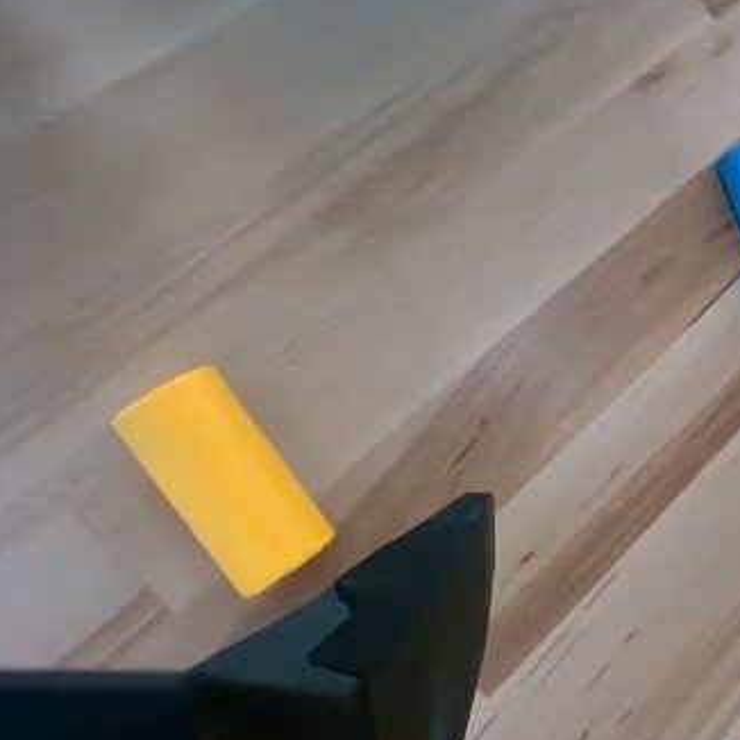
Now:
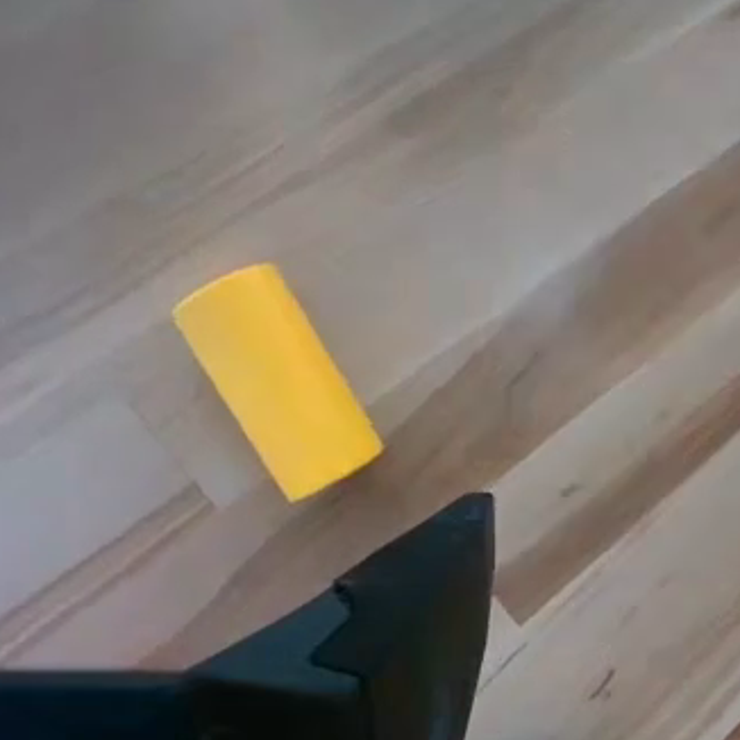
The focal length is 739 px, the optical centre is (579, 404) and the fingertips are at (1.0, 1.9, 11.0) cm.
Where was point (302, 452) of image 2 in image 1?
[253, 547]
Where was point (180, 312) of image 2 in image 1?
[122, 422]
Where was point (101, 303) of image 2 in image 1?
[41, 421]
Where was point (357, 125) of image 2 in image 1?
[288, 224]
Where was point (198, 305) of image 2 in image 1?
[140, 413]
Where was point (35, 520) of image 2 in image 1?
out of view
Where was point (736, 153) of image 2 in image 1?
[661, 214]
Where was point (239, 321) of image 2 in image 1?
[182, 425]
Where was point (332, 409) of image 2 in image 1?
[280, 502]
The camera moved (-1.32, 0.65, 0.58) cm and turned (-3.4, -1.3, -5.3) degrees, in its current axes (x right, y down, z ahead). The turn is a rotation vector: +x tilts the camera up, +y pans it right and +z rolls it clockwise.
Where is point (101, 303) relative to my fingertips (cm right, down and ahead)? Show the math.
Same point in image 1: (41, 421)
Lens distortion: small, but the point shifts too little to triangulate reliably
Depth ≈ 20.2 cm
Right of the camera = (x − centre x) × depth ÷ focal length = (101 − 579) × 20.2 ÷ 739 = -13.1 cm
Down from the camera = (y − centre y) × depth ÷ focal length = (303 − 404) × 20.2 ÷ 739 = -2.8 cm
From the fingertips = (right, down, depth) − fingertips = (-13.1, -2.8, 20.2) − (1.0, 1.9, 11.0) = (-14.1, -4.7, 9.2) cm
If I closed now, would that point be between the fingertips? no
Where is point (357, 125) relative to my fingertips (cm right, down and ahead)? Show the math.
Same point in image 1: (288, 224)
Lens distortion: small
Corrected for the turn = (288, 224) rotated by (3.4, 1.3, 5.3) degrees = (322, 153)
Shift in x = 322 − 357 = -35 px
Pixels from centre = 322 − 579 = -257 px
Depth = (focal length × move right − pixels from centre × move ahead) ÷ shift = (739 × (-1.32) − (-257) × 0.58) ÷ (-35) = (-975.48 − (-149.06)) ÷ (-35) = -826.42 ÷ (-35) = 23.6 cm
Right of the camera = (x − centre x) × depth ÷ focal length = (357 − 579) × 23.6 ÷ 739 = -7.1 cm
Down from the camera = (y − centre y) × depth ÷ focal length = (125 − 404) × 23.6 ÷ 739 = -8.9 cm
From the fingertips = (right, down, depth) − fingertips = (-7.1, -8.9, 23.6) − (1.0, 1.9, 11.0) = (-8.1, -10.8, 12.6) cm
If I closed now, would that point be between the fingertips? no
